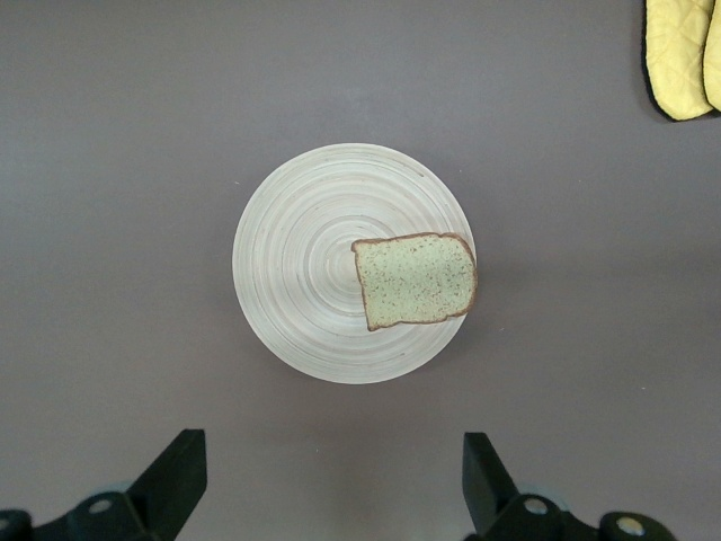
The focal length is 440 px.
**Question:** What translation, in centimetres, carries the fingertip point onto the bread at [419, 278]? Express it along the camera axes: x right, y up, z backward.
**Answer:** 7.7, 5.8, -36.0

